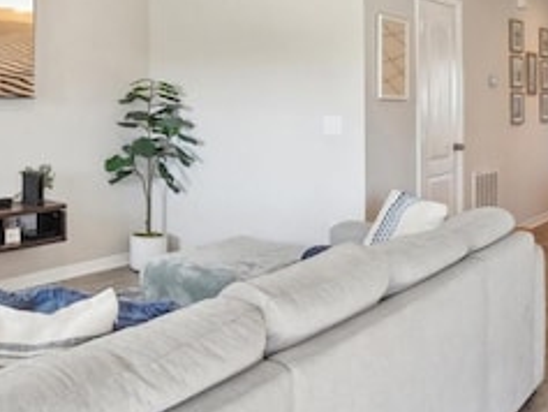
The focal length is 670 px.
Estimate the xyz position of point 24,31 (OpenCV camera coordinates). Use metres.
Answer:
(-1.59, -1.12, 4.03)

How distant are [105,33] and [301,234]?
6.46 ft

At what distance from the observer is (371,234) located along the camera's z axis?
3.15m

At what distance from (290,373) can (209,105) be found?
142 inches

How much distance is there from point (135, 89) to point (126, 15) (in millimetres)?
573

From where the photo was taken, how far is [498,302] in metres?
2.66

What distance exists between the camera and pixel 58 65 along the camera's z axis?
173 inches

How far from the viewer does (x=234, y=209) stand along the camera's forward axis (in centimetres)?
491

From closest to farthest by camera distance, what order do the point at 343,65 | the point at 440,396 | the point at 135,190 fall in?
the point at 440,396 → the point at 343,65 → the point at 135,190

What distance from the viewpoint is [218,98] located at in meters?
4.86

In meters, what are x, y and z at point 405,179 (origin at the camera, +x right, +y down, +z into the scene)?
(0.83, -0.21, 4.92)

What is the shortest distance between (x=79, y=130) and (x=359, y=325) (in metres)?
3.29

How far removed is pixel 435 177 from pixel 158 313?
3952 mm

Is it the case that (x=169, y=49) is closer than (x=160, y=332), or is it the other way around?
(x=160, y=332)

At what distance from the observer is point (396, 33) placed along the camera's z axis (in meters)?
4.64

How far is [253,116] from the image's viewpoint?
475cm

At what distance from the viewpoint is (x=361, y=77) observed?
428cm

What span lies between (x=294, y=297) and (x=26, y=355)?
2.07ft

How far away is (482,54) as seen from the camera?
6.15 metres

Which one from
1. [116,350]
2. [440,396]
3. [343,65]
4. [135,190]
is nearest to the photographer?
[116,350]

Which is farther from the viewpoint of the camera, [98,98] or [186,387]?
[98,98]

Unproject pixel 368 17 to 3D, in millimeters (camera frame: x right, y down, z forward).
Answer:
(553, -1161, 4280)

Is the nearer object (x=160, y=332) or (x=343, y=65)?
(x=160, y=332)
